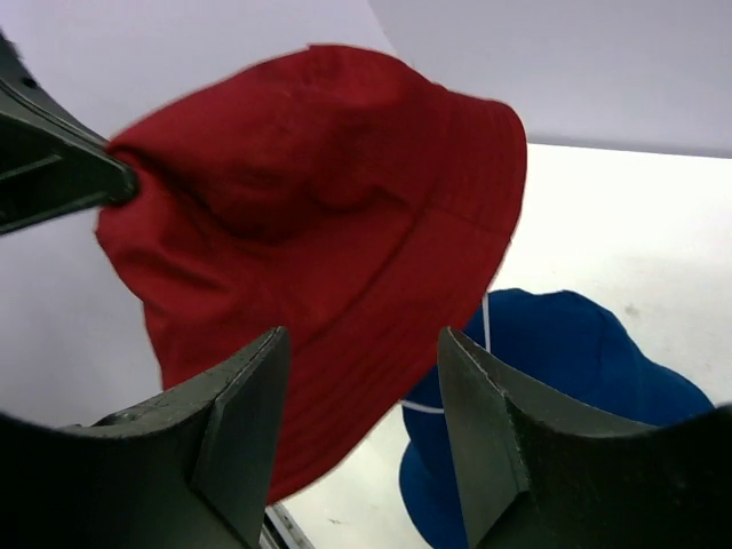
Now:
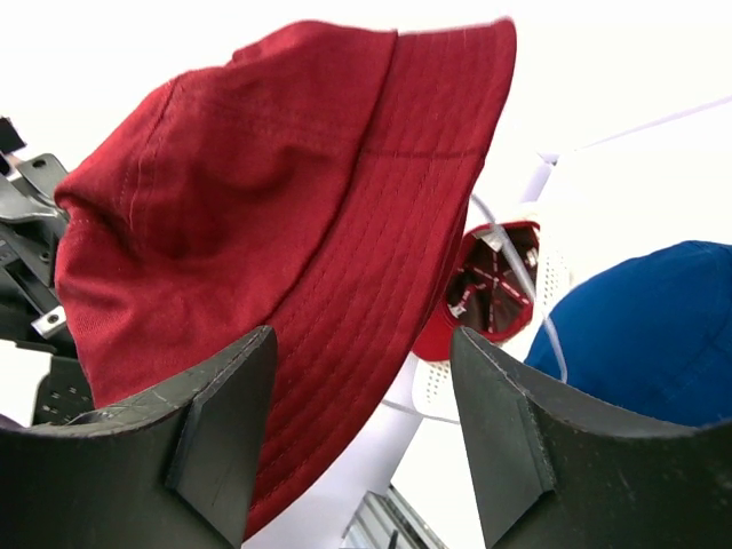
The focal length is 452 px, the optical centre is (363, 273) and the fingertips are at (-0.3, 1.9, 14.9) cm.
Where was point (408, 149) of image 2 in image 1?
[460, 212]
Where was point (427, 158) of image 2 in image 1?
[472, 225]
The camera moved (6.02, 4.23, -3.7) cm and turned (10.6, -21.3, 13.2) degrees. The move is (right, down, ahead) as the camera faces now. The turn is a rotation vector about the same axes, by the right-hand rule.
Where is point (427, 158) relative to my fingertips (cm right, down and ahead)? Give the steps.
In image 1: (472, 225)
Lens distortion: small
With the camera's turn undone = (472, 225) rotated by (-10.6, 21.3, -13.2) degrees = (667, 259)
Disparity in x = 667 − 427 = 240 px
Pixels from centre = 667 − 363 = 304 px
Depth = (focal length × move right − pixels from centre × move ahead) / disparity = (452 × 6.02 − 304 × (-3.7)) / 240 = (2721.04 − (-1124.8)) / 240 = 3845.84 / 240 = 16.0 cm
Right of the camera = (x − centre x) × depth / focal length = (427 − 363) × 16.0 / 452 = 2.3 cm
Down from the camera = (y − centre y) × depth / focal length = (158 − 273) × 16.0 / 452 = -4.1 cm
From the fingertips = (right, down, depth) − fingertips = (2.3, -4.1, 16.0) − (-0.3, 1.9, 14.9) = (2.6, -6.0, 1.1) cm
Would closing now pinch that exact spot? no
